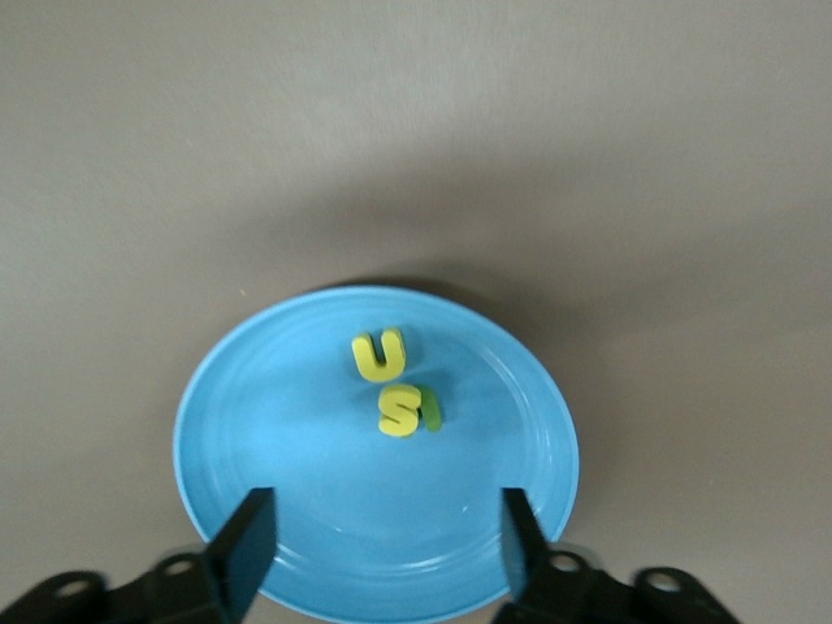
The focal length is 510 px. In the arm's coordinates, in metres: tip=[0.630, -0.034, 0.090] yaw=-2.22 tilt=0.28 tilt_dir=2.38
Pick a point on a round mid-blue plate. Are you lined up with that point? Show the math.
Round mid-blue plate: at (234, 390)
Where the gripper would land: (402, 390)
Offset right in the picture ≈ -0.085 m
Offset up in the picture ≈ -0.005 m
Picture right, in the arm's axes = (cos(yaw), sin(yaw)) = (cos(-2.22), sin(-2.22)) = (-0.605, -0.797)
Picture up, in the arm's axes = (-sin(yaw), cos(yaw)) = (0.797, -0.605)
Move = offset right · picture right + offset up · picture up = -0.085 · (-0.605, -0.797) + (-0.005) · (0.797, -0.605) = (0.047, 0.071) m
Goal = tip + move = (0.630, -0.034) + (0.047, 0.071) = (0.677, 0.037) m
Length of the move = √(0.047² + 0.071²) = 0.085 m
Lined up (within 0.02 m)? 0.085 ≥ 0.02, so no
